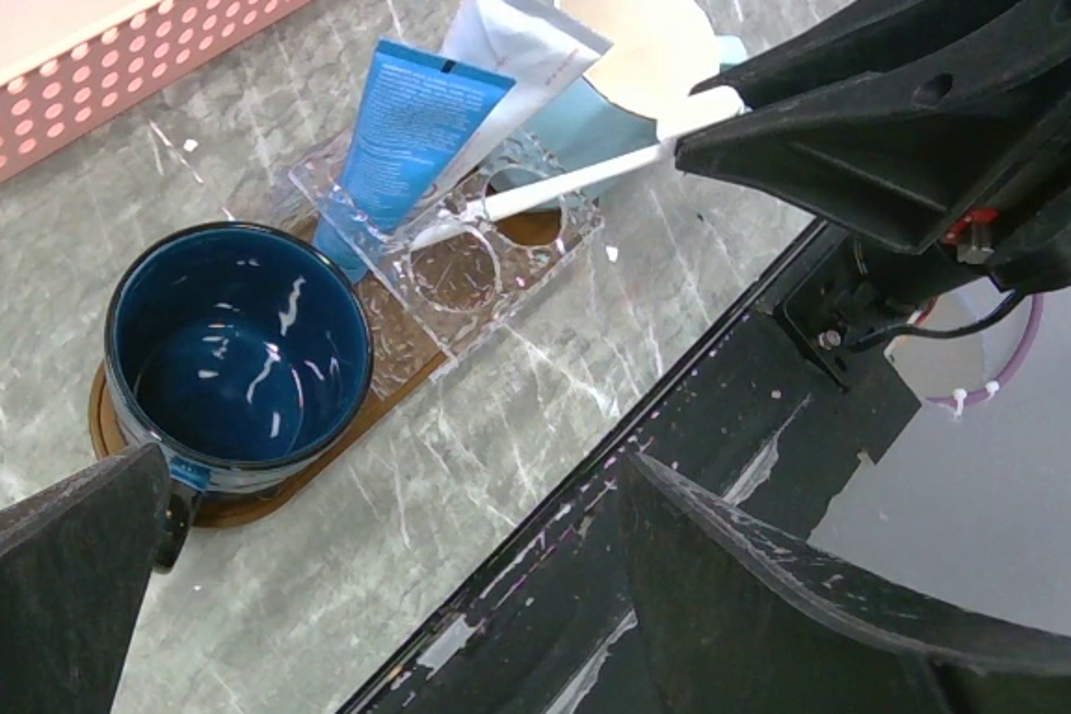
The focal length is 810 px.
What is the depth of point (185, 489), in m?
0.257
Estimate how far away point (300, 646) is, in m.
0.354
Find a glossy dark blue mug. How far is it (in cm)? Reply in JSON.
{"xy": [240, 350], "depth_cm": 34.2}
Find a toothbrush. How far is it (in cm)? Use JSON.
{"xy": [711, 106], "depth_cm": 25.6}
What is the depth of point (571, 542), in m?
0.411
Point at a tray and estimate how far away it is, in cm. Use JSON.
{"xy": [10, 25], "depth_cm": 39.2}
